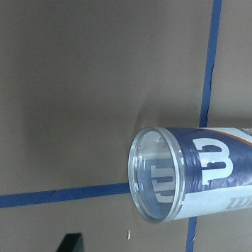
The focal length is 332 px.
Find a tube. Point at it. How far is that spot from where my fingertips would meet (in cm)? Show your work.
Where the fingertips would meet: pixel (182, 240), depth ≈ 15.9 cm
Tube: pixel (231, 171), depth ≈ 24.8 cm
Forward = object depth - fingertip depth = 24.8 - 15.9 = 8.9 cm
Right of the fingertips ≈ 4.3 cm
Down from the fingertips ≈ -3.0 cm
Total distance = √(forward² + right² + down²) = √(8.9² + 4.3² + (-3.0)²) = 10.3 cm
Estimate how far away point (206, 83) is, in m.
0.308
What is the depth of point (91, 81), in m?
0.253
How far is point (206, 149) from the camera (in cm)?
24.0
